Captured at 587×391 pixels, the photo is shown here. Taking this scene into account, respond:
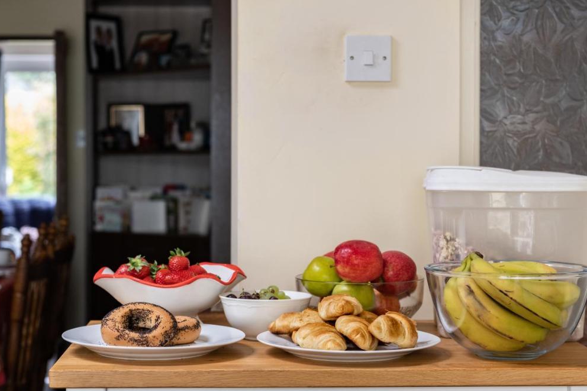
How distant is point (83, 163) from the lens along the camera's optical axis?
5.01 meters

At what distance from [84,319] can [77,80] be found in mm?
1514

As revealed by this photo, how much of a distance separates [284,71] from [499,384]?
77cm

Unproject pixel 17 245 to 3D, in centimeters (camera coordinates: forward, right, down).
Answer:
(674, -238, 43)

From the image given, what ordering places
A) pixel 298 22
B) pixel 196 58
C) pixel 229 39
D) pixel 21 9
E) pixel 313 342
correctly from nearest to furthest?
pixel 313 342
pixel 298 22
pixel 229 39
pixel 196 58
pixel 21 9

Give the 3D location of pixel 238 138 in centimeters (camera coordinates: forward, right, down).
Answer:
(156, -11, -11)

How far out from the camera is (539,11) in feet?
5.25

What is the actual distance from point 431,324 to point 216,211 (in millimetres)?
1204

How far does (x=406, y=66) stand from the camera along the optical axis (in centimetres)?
157

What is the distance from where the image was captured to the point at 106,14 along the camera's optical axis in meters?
4.36

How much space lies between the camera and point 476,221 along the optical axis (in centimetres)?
129

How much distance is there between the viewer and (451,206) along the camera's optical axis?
4.33 feet

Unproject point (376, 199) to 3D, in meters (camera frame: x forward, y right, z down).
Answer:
(1.57, 0.16, 0.01)

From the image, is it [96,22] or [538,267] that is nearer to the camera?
[538,267]

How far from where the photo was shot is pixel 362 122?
61.8 inches

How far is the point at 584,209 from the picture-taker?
1287 millimetres

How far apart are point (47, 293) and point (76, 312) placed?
7.74 ft

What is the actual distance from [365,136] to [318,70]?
0.16 metres

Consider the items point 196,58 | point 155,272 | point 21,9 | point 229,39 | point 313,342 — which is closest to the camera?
point 313,342

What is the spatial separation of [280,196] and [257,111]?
0.57 ft

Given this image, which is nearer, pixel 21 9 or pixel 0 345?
pixel 0 345

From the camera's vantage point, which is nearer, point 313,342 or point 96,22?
point 313,342

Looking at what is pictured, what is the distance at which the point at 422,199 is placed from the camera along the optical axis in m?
1.58
